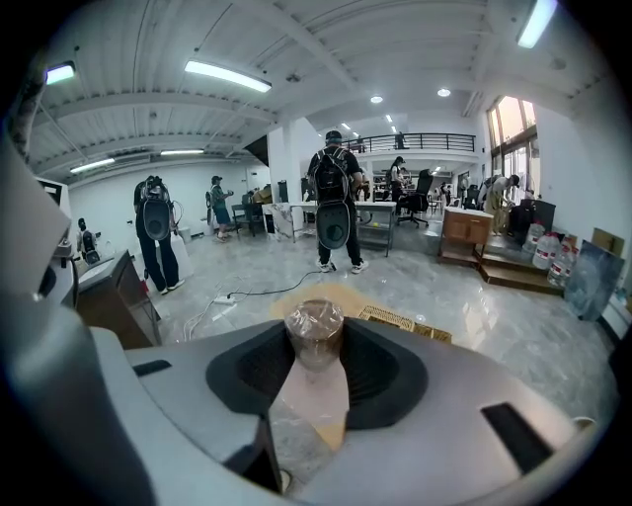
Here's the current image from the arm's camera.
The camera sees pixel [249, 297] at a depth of 1.52 m.
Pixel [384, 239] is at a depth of 2.50 m.
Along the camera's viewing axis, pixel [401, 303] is 1.30 m out.
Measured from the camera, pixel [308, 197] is 3.01 m away.
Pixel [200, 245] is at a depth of 3.68 m.
